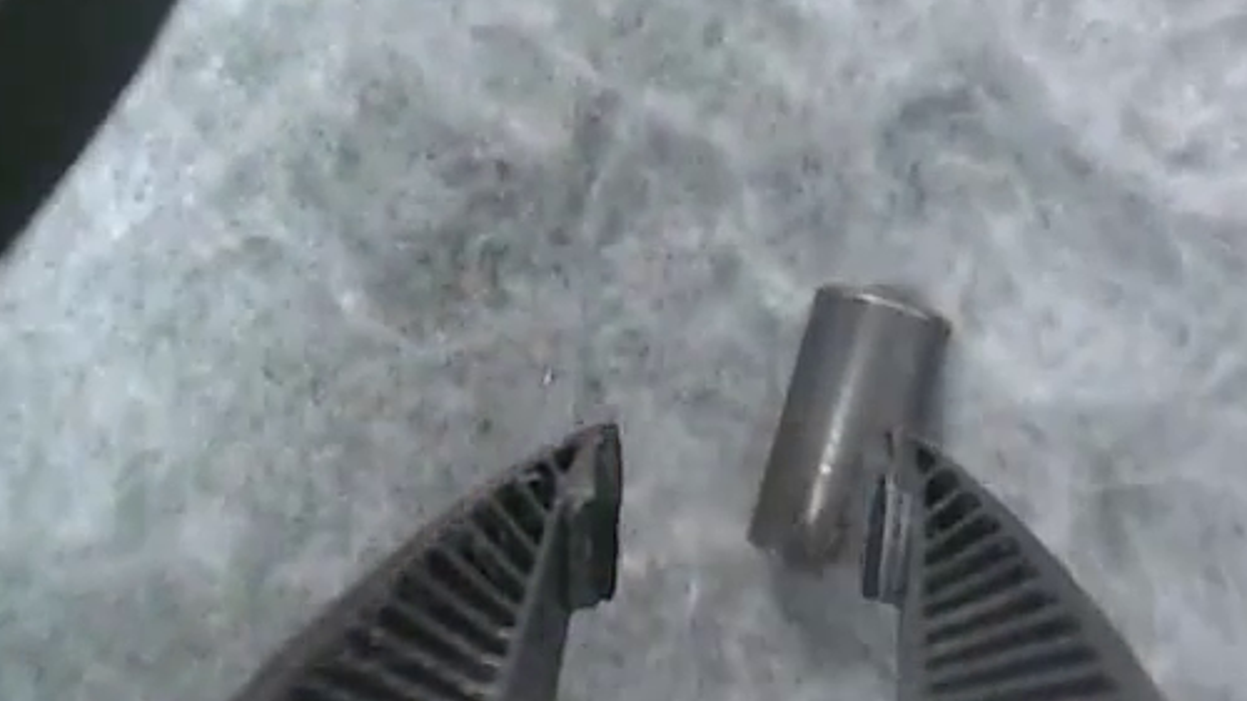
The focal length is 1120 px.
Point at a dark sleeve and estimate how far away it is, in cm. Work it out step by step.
Location: (854, 410)
Edges: (819, 568), (896, 295)
Apparent size = sqrt((896 - 819)**2 + (568 - 295)**2) = 284 px
Real size ~ 3.9 cm
Depth = focal length * real size / apparent size = 1120 * 3.9 / 284 = 15.4 cm
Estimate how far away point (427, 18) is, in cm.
16.6
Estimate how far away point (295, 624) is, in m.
0.160
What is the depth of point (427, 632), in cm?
9.3
